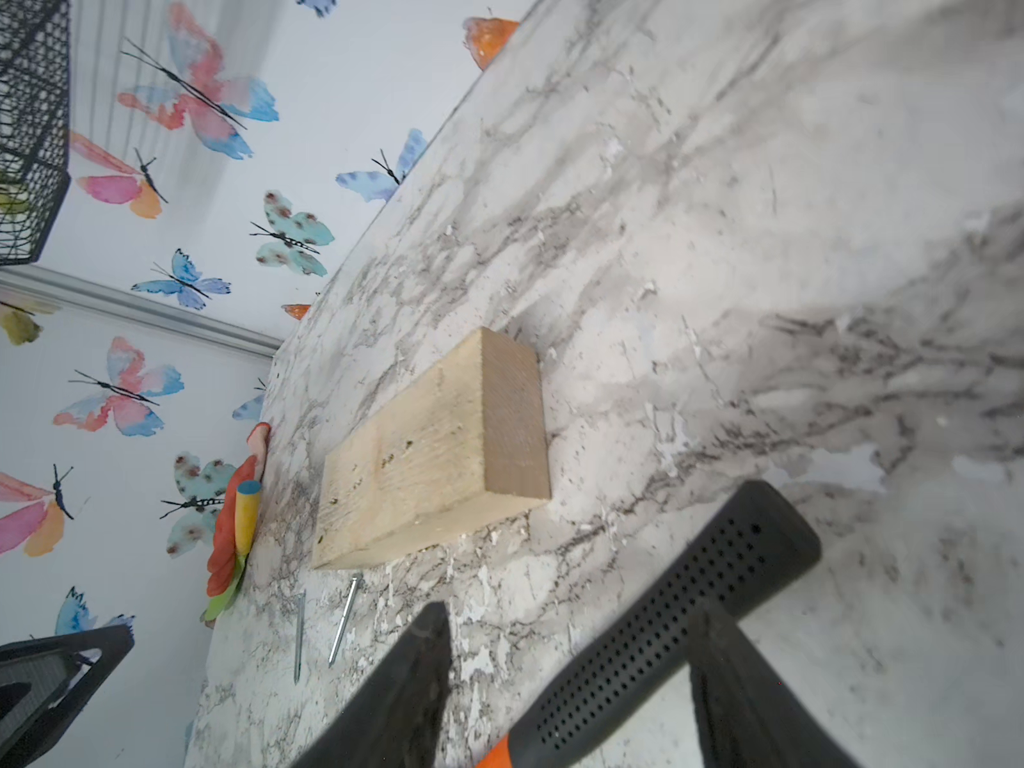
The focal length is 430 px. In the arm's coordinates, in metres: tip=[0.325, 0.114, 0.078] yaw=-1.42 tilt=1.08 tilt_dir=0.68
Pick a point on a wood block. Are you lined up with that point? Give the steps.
Wood block: pixel (441, 468)
Going straight down, the gripper lands at: (679, 615)
Offset right in the image: about -0.111 m
Offset up in the image: about 0.054 m
Image right, in the arm's axes = (cos(yaw), sin(yaw)) = (cos(-1.42), sin(-1.42)) = (0.150, -0.989)
Image up, in the arm's axes = (-sin(yaw), cos(yaw)) = (0.989, 0.150)
Move = offset right * image right + offset up * image up = -0.111 * (0.150, -0.989) + 0.054 * (0.989, 0.150) = (0.037, 0.118) m
New position = tip + move = (0.325, 0.114) + (0.037, 0.118) = (0.362, 0.232) m
Distance to move = sqrt(0.037^2 + 0.118^2) = 0.124 m
Lined up (within 0.02 m)? 0.124 >= 0.02, so no
